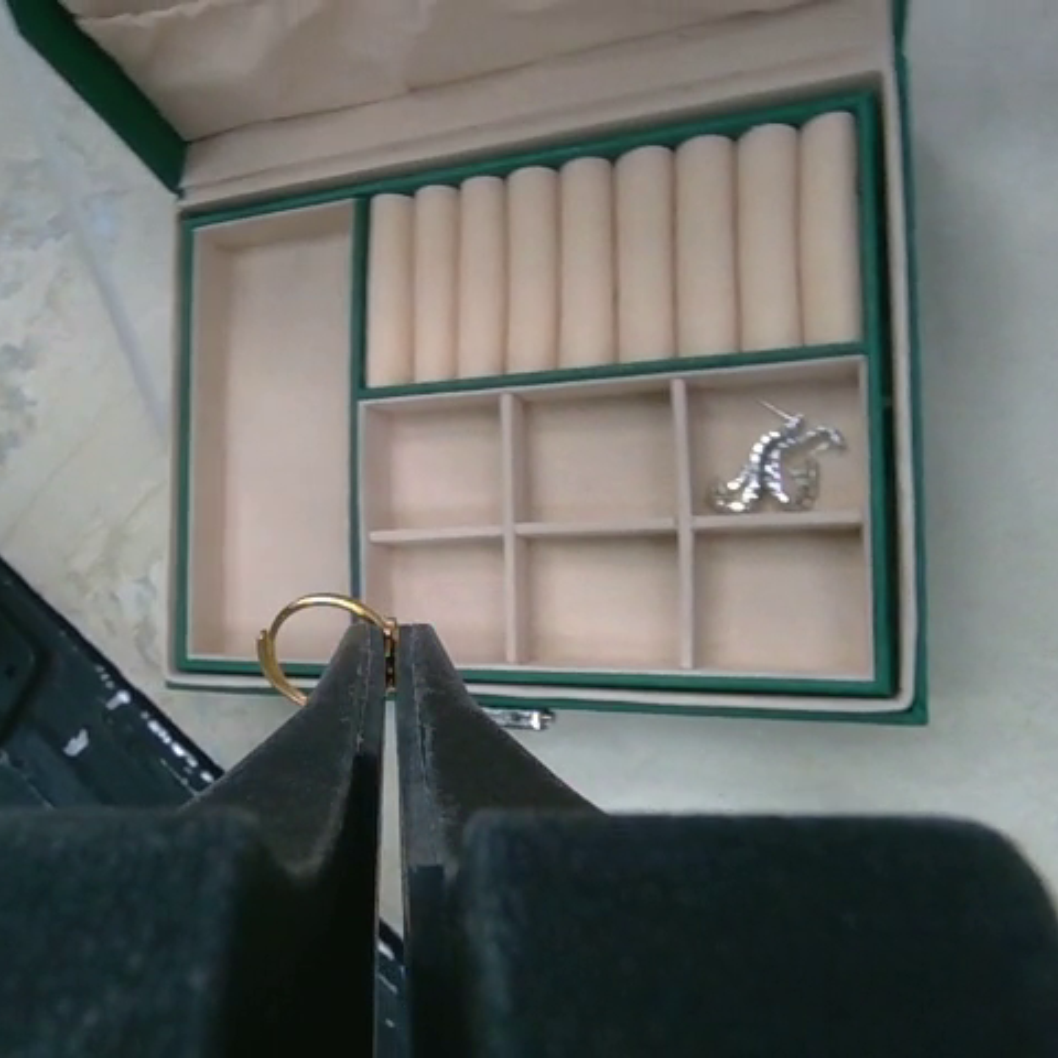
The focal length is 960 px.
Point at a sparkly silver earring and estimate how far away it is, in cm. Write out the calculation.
Pixel: (776, 474)
Endpoints: (755, 509), (804, 421)
Size in pixels = √((804 - 755)² + (509 - 421)²) = 101 px
Real size ≈ 2.7 cm
Depth = focal length × real size / size in pixels = 960 × 2.7 / 101 = 25.7 cm
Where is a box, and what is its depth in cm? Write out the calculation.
Pixel: (549, 325)
Endpoints: (177, 361), (915, 361)
Size in pixels = 915 - 177 = 738 px
Real size ≈ 22.4 cm
Depth = focal length × real size / size in pixels = 960 × 22.4 / 738 = 29.1 cm
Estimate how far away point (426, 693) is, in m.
0.11
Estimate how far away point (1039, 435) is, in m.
0.27
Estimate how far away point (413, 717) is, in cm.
10.1
